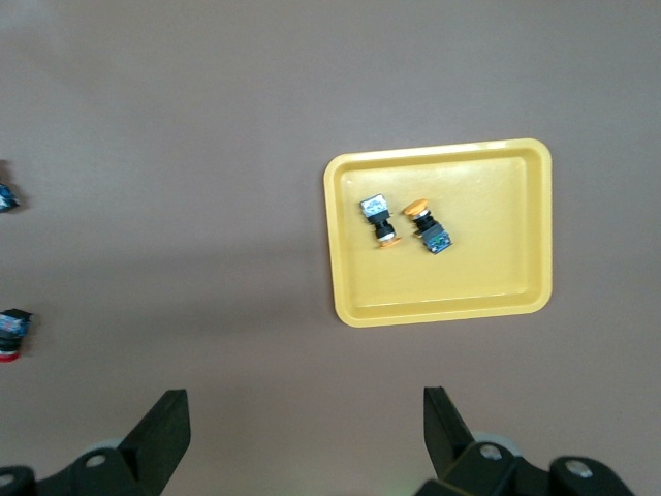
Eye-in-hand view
**Guess how far the spot at (151, 167) is from the lens.**
61.1 centimeters.

**Please tell me the depth of the spot at (561, 252) as seen from the camera.**
It's roughly 62.6 centimeters from the lens.

**How far away from the viewer does the spot at (429, 460) sit?**
About 68.4 centimeters from the camera.

**How far into the scene is the spot at (446, 70), counting from the camera?**
The camera is 58.6 centimeters from the spot at (446, 70).

**Give the depth of the spot at (607, 291) relative to the camera.**
The spot at (607, 291) sits about 63.5 centimeters away.

**Estimate how far the spot at (607, 291) lies from the spot at (151, 167) in the physical scene.**
About 74.6 centimeters apart.

**How far does the camera sit from the spot at (277, 256)?**
Close to 63.2 centimeters.

